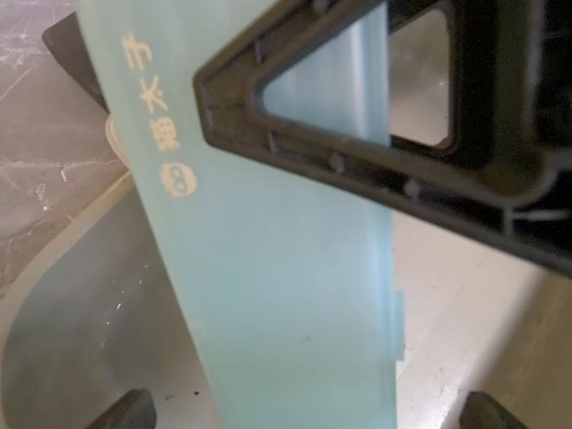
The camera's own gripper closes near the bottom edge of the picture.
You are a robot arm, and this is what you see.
the blue case near x=276, y=296 alignment move from the tool axis (cm; use signs: + is right and down): [-0.8, -2.4]
the blue case near x=276, y=296 forward separation from the jaw tips along the approach axis (cm): 1.9
